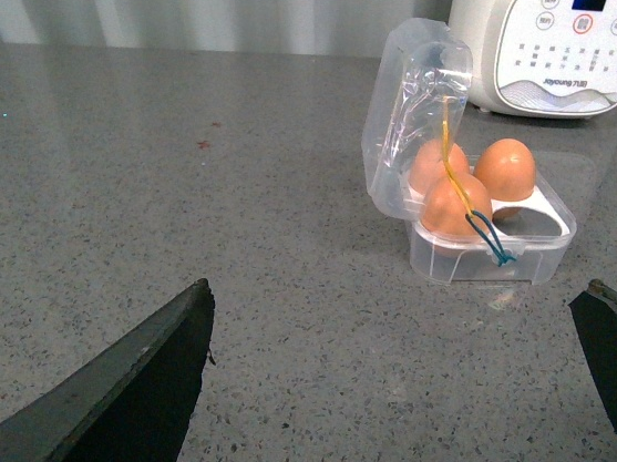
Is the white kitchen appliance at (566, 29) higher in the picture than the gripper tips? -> yes
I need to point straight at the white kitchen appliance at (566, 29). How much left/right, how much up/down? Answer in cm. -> 19.8 cm right; 0.2 cm up
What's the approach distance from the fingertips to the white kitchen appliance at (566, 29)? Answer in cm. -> 37.6 cm
